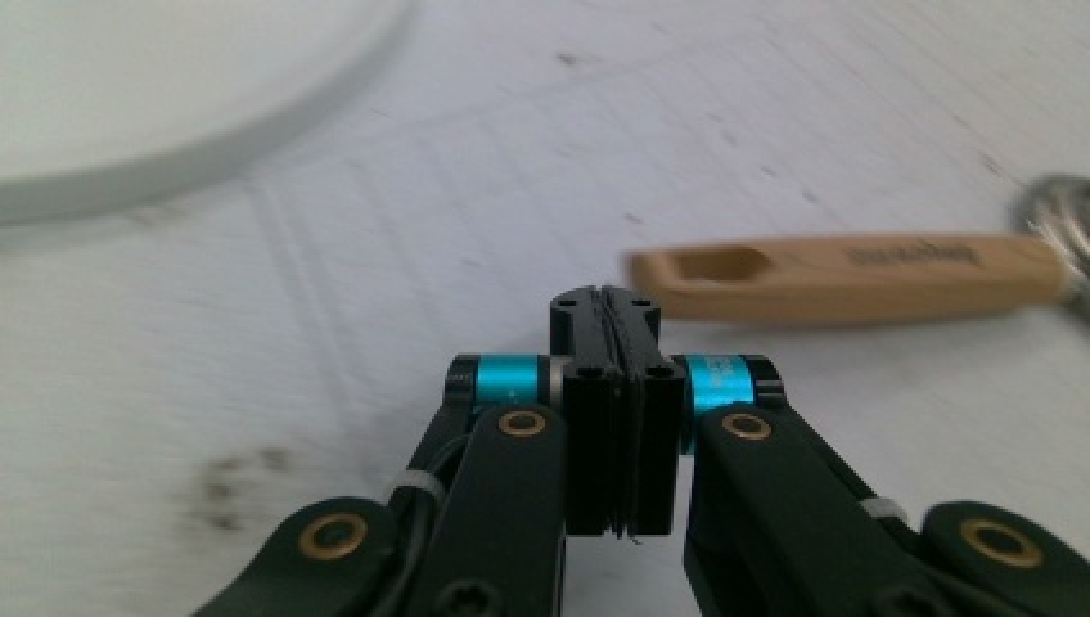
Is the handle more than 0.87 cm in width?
Yes

